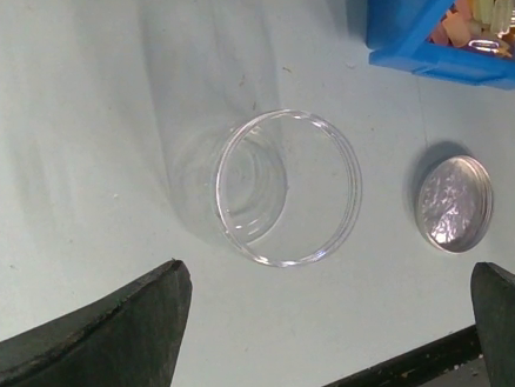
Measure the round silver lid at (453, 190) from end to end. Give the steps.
Physical size ≈ 8.4 cm
Edges: (453, 158), (453, 252)
Apparent size = 252 - 158 = 94 px
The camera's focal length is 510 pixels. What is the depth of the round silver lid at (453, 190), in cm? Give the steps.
Depth = focal length × physical size / apparent size = 510 × 8.4 / 94 = 45.6 cm
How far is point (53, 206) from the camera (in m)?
0.294
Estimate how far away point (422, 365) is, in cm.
46.2
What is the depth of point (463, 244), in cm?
46.1
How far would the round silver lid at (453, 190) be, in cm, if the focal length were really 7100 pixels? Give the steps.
Depth = focal length × physical size / apparent size = 7100 × 8.4 / 94 = 634.5 cm
